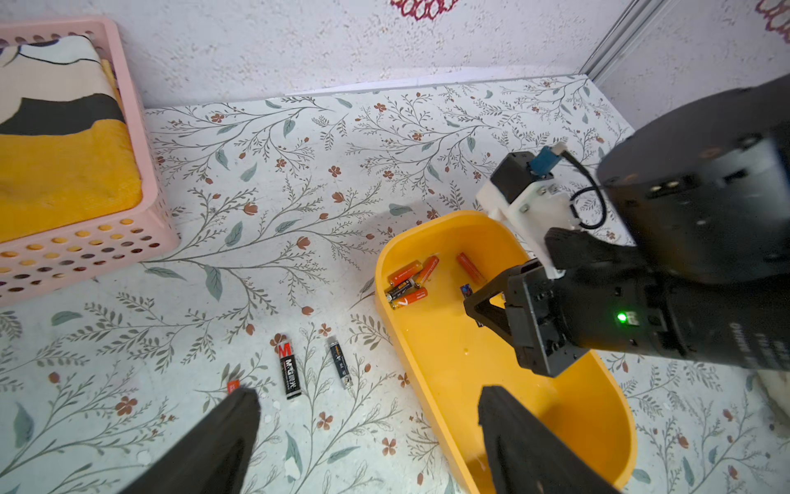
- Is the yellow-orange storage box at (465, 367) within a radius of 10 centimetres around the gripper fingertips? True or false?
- false
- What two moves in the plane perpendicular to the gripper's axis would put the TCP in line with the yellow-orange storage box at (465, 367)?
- right by 9.3 centimetres, down by 14.8 centimetres
